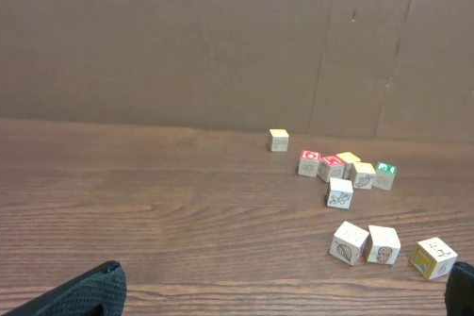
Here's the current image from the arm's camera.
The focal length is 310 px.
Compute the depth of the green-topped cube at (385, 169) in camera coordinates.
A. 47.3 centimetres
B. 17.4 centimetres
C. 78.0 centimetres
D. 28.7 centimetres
A. 47.3 centimetres
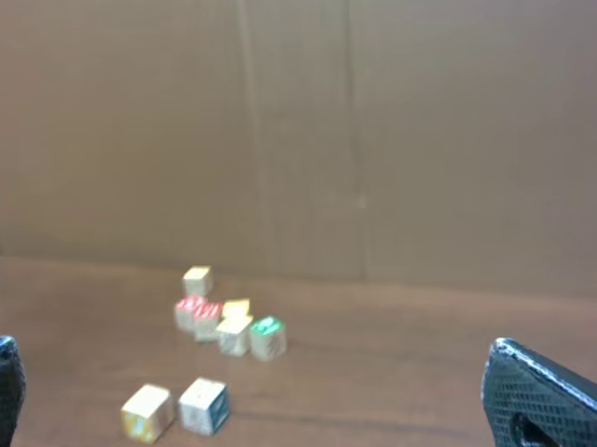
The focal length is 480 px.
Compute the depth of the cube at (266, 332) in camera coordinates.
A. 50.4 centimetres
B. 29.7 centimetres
A. 50.4 centimetres
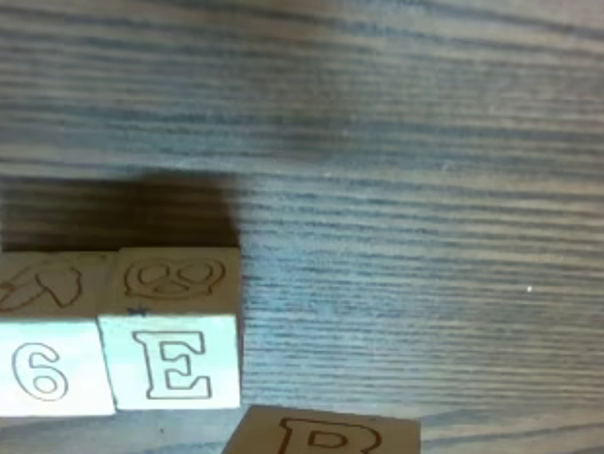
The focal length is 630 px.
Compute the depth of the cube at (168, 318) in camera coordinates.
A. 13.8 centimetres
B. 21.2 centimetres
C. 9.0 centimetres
A. 13.8 centimetres
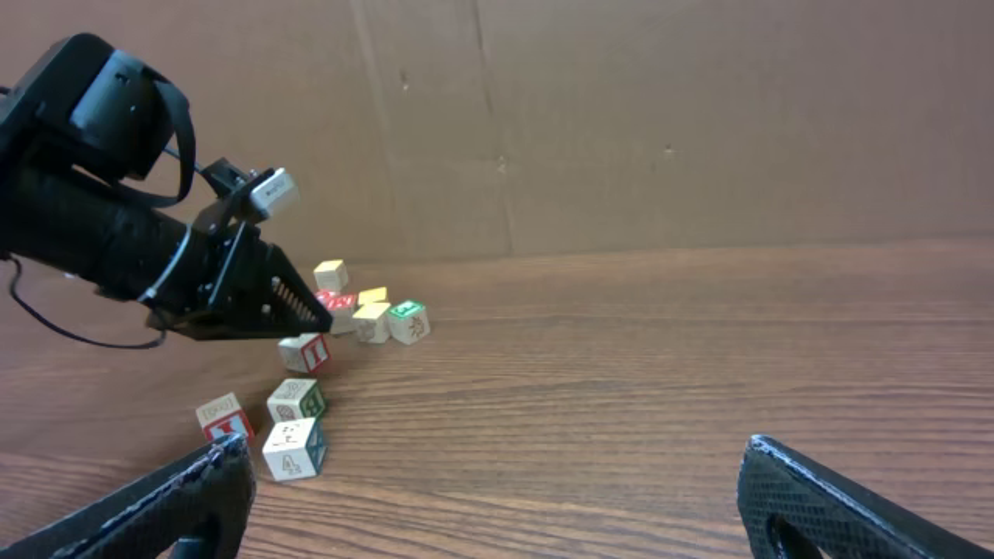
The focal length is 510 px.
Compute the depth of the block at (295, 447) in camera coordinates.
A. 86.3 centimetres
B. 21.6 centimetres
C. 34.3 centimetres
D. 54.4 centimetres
C. 34.3 centimetres
